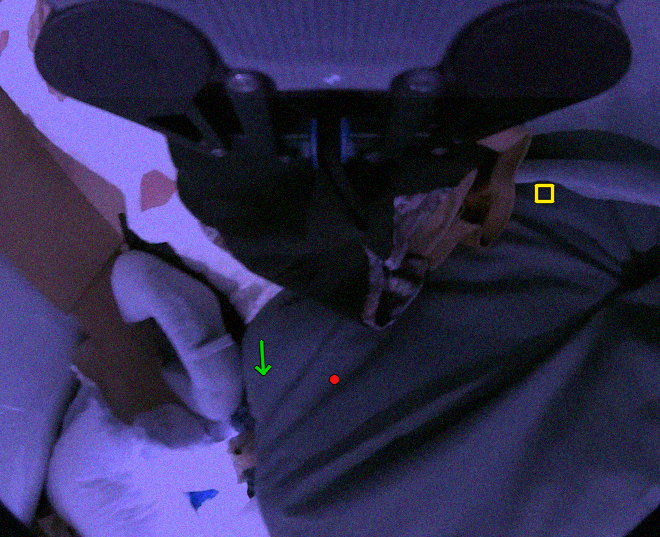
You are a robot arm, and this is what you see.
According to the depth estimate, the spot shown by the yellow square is 18 cm from the camera.
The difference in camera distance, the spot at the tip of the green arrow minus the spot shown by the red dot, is 5 cm.
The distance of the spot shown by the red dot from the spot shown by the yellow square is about 25 cm.
